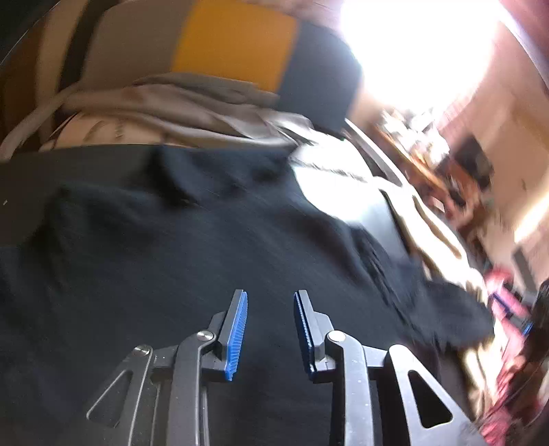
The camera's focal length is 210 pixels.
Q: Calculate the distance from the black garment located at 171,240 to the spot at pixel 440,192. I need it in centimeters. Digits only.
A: 151.8
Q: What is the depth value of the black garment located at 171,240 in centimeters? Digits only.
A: 14.9
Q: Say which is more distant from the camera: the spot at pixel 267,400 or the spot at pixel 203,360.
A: spot at pixel 267,400
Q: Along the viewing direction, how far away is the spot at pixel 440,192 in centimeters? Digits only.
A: 103.1
